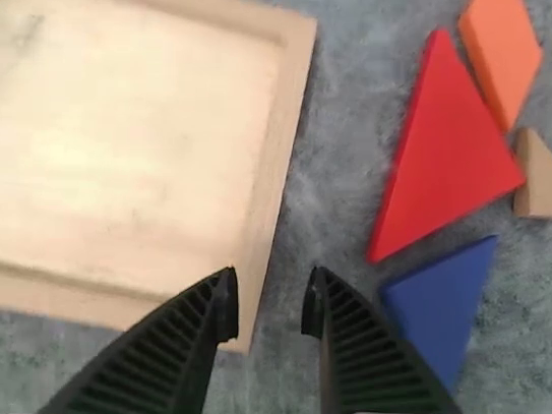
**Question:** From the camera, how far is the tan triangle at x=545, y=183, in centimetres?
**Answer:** Around 17.6 centimetres.

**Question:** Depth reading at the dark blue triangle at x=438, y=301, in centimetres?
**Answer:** Around 16.4 centimetres.

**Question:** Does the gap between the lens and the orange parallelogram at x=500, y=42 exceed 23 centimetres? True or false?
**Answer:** False.

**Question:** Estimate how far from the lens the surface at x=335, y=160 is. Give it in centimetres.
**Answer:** Around 17.3 centimetres.

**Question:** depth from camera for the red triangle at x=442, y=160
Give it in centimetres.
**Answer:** Around 17.0 centimetres.

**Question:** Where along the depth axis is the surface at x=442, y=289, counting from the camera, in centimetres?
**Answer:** Around 16.4 centimetres.

